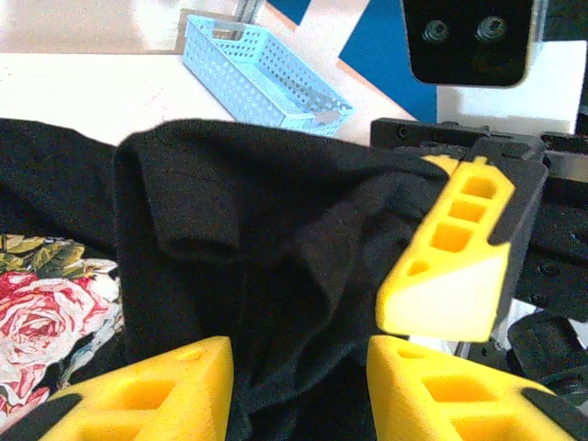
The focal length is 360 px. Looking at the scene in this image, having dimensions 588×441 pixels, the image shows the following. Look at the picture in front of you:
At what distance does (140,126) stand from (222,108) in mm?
173

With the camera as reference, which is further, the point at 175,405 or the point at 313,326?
the point at 313,326

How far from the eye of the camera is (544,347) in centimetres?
37.5

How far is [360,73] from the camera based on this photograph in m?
0.719

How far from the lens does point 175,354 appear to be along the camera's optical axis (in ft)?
0.260

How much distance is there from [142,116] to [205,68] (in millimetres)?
178

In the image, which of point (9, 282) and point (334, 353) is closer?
point (334, 353)

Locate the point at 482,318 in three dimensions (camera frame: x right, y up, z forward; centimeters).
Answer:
(5.6, -2.9, 10.6)

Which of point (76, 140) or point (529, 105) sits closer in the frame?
point (529, 105)

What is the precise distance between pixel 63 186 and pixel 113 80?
0.877 feet

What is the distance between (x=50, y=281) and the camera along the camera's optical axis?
0.908 feet

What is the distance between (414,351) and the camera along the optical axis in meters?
0.080

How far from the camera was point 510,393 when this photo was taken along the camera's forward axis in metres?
0.062

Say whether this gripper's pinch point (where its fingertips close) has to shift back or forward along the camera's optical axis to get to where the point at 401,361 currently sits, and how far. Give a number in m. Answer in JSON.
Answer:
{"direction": "back", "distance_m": 0.019}

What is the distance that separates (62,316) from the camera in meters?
0.265

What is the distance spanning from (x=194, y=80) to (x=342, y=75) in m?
0.296

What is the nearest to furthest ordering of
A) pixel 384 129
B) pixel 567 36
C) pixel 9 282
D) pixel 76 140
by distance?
1. pixel 567 36
2. pixel 384 129
3. pixel 9 282
4. pixel 76 140

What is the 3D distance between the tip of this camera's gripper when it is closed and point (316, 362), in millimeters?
6

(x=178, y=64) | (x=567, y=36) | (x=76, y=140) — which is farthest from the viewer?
(x=178, y=64)

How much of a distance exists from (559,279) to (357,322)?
0.097m

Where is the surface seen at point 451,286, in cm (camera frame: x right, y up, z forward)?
(4.3, -1.8, 9.9)

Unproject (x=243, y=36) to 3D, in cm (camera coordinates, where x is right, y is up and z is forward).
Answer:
(-10.6, 38.4, 75.0)

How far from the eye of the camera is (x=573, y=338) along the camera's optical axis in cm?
36.1

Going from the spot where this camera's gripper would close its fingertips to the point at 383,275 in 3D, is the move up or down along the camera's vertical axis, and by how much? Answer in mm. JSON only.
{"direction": "up", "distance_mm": 19}

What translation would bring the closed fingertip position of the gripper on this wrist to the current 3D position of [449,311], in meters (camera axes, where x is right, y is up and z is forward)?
(0.043, 0.008, 0.010)

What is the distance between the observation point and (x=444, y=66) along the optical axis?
0.426 feet

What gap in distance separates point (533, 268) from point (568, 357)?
0.298m
